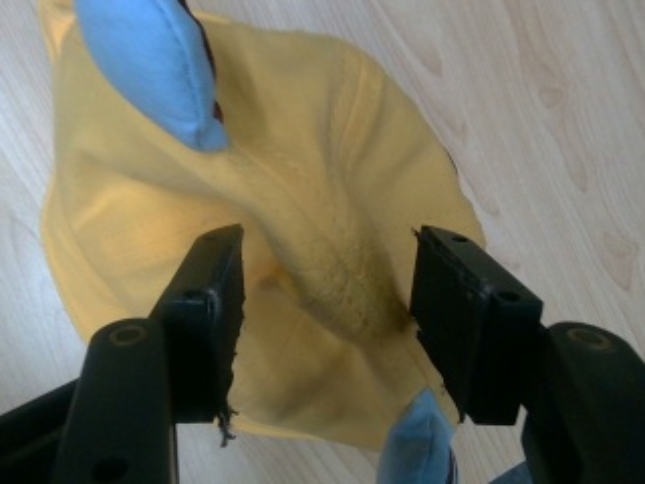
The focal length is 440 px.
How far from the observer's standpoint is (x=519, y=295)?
0.075m

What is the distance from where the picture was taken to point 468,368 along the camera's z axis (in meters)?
0.080

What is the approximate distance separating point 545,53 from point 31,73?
26.5cm

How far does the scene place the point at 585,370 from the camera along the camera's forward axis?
6.4 centimetres

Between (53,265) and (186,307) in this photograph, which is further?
(53,265)

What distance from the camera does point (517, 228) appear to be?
0.258 metres

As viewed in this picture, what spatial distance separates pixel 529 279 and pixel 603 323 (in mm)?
59

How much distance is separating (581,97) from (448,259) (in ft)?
0.748

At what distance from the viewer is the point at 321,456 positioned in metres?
0.232

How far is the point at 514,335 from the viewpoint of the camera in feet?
0.248

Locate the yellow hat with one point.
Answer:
(323,273)

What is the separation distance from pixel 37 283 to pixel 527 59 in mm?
278

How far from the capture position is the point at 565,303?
26.9 centimetres

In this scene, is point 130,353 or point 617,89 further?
point 617,89

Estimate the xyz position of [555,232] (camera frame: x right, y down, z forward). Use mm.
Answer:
(134, -5, 264)

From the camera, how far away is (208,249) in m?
0.090

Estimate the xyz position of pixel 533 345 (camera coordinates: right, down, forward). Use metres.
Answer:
(0.035, 0.017, 0.076)

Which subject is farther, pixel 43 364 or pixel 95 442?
pixel 43 364
